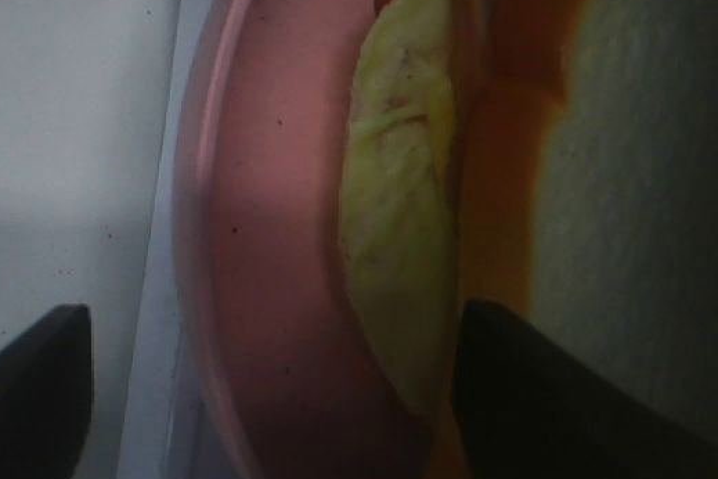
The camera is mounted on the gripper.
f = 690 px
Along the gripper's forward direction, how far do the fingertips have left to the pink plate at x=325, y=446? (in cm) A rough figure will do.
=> Approx. 3 cm
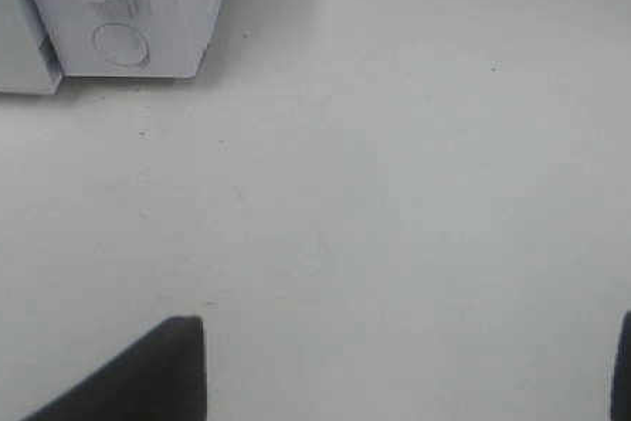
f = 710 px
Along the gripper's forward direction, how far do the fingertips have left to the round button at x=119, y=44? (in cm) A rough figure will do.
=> Approx. 39 cm
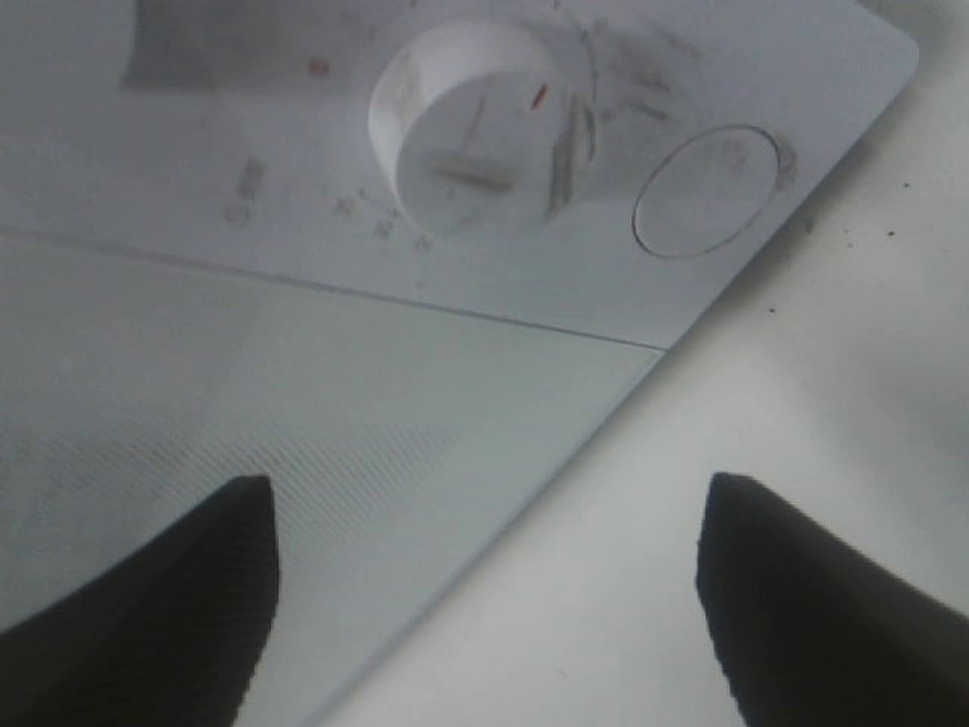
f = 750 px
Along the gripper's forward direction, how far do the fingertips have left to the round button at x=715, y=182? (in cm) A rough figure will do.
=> Approx. 7 cm
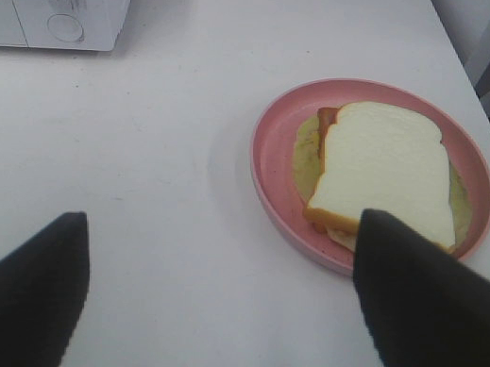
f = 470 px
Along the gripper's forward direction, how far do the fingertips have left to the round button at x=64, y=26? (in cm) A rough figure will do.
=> Approx. 40 cm
